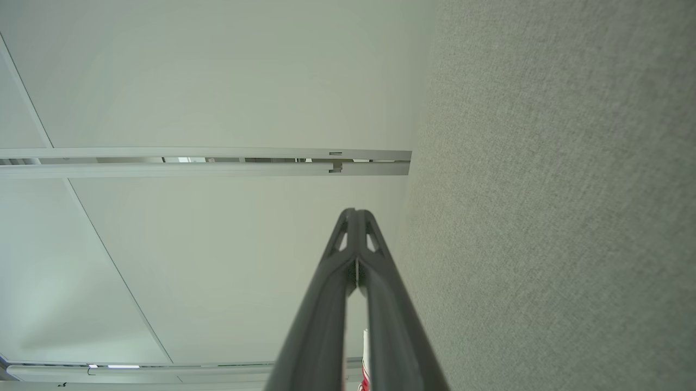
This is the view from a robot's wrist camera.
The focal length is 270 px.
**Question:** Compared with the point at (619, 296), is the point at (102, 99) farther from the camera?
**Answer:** Yes

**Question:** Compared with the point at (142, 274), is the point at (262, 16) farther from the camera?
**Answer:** No

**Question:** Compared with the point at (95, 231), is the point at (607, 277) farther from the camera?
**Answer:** No

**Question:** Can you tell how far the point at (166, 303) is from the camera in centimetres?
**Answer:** 85.6 cm

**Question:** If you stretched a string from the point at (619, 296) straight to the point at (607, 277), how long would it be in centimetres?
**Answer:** 0.9 cm

